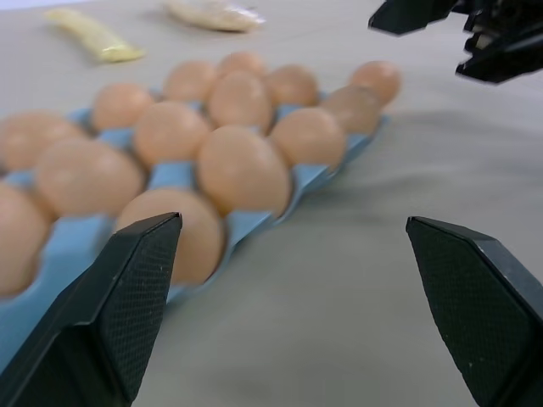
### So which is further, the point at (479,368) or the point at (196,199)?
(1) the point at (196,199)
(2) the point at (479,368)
(1)

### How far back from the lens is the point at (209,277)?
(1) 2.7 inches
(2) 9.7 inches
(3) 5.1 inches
(3)

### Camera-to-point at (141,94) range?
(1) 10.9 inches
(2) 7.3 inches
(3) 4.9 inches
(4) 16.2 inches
(2)

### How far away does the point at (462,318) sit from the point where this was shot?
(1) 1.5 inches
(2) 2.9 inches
(2)

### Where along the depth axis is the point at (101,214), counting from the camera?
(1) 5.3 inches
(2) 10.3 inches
(1)

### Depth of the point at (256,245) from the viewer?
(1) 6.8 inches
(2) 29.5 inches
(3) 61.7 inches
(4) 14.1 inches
(1)

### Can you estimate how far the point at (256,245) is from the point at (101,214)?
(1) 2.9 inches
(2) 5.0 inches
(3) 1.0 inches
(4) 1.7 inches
(1)

